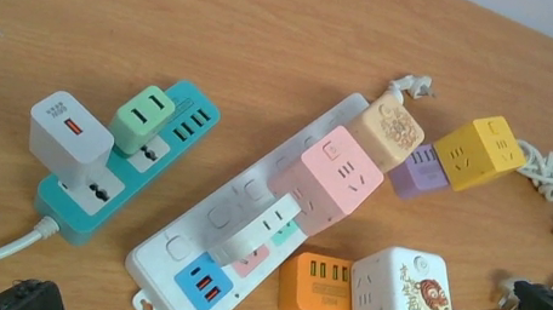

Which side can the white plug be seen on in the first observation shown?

Left

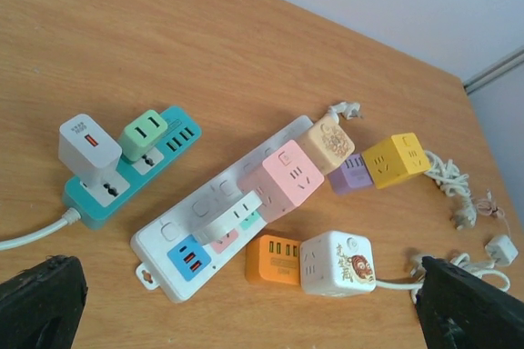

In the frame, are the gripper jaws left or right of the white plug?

Right

